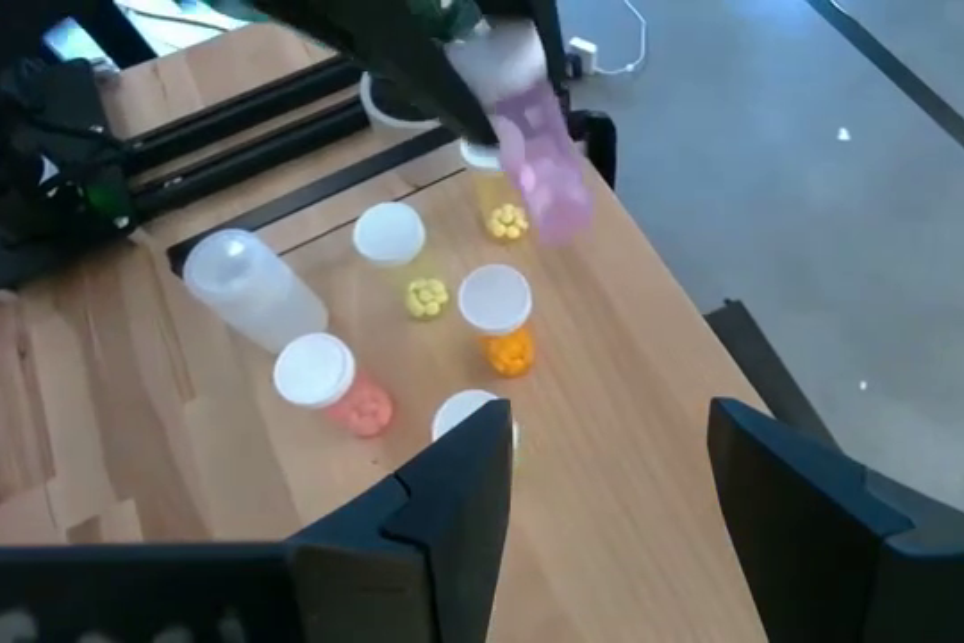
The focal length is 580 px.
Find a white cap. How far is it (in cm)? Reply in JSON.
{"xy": [313, 375], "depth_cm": 19.8}
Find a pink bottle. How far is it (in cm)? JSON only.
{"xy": [500, 61], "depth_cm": 17.3}
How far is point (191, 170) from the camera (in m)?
0.480
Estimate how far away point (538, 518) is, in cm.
23.9
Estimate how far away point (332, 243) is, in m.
0.294
